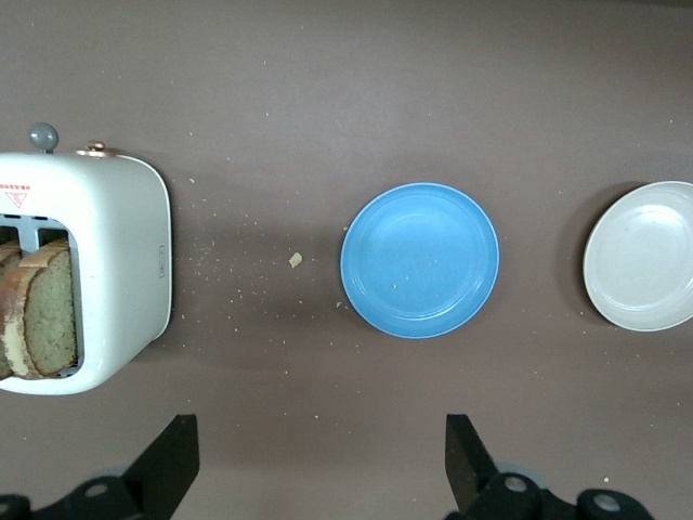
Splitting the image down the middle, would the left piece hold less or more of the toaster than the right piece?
More.

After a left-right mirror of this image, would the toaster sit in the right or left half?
Right.

